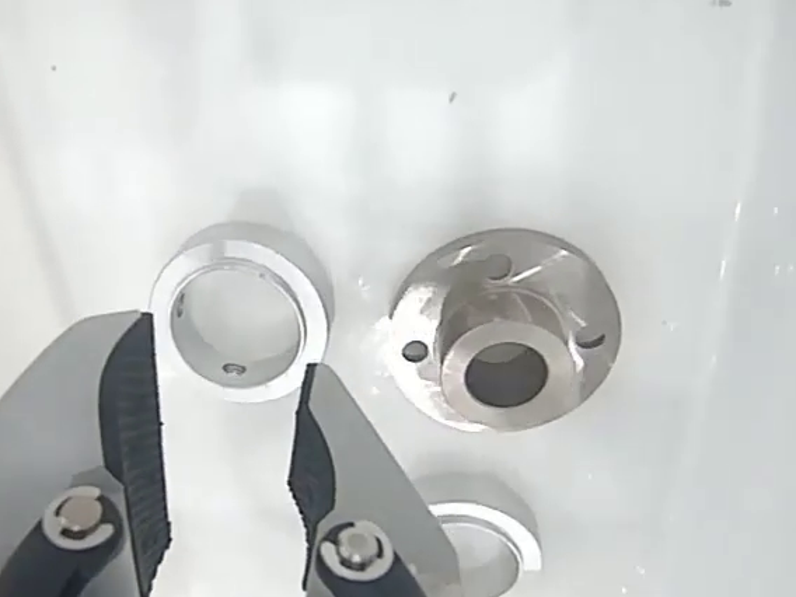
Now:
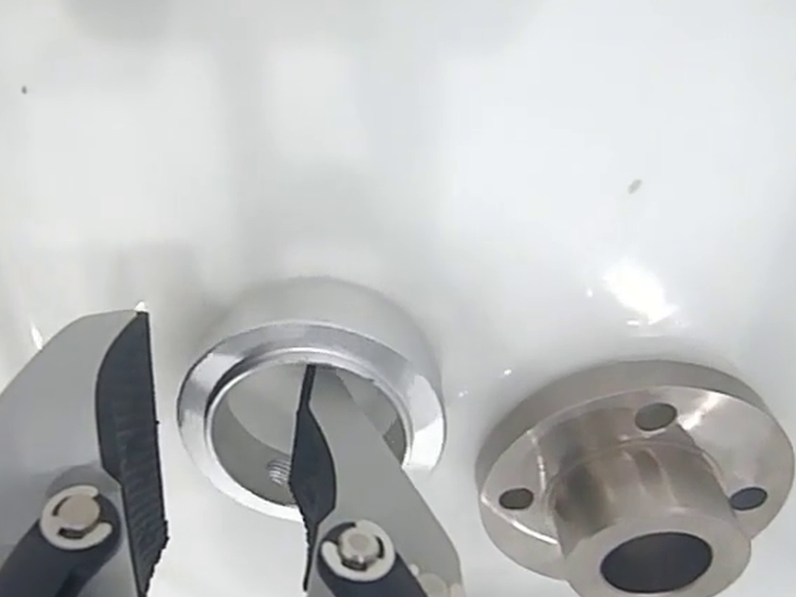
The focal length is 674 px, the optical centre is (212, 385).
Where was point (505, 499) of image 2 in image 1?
[405, 352]
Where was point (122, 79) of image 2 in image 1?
[113, 59]
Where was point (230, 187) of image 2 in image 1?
[186, 126]
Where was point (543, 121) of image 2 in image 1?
[379, 61]
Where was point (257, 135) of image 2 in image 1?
[199, 88]
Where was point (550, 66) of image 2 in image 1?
[375, 24]
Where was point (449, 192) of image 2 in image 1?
[328, 116]
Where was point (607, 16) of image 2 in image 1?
out of view
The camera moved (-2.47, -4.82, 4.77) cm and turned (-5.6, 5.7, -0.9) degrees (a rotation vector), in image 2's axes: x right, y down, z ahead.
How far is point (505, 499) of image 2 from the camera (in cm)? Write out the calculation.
Match in image 1: (405, 352)
Lens distortion: small
Without the rotation = (405, 352) rotated by (5.6, -5.7, 0.9) degrees = (337, 289)
Disparity in y = 289 - 499 = -210 px
Pixels from centre = 289 - 385 = -96 px
Depth = (focal length * move down - pixels from centre * move ahead) / disparity = (674 * (-4.82) - (-96) * 4.77) / (-210) = (-3248.68 - (-457.92)) / (-210) = -2790.76 / (-210) = 13.3 cm
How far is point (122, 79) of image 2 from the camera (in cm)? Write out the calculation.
Match in image 1: (113, 59)
Lens distortion: small
Without the rotation = (113, 59) rotated by (5.6, -5.7, 0.9) degrees = (42, -37)
Disparity in y = -37 - 79 = -116 px
Pixels from centre = -37 - 385 = -422 px
Depth = (focal length * move down - pixels from centre * move ahead) / disparity = (674 * (-4.82) - (-422) * 4.77) / (-116) = (-3248.68 - (-2012.94)) / (-116) = -1235.74 / (-116) = 10.7 cm
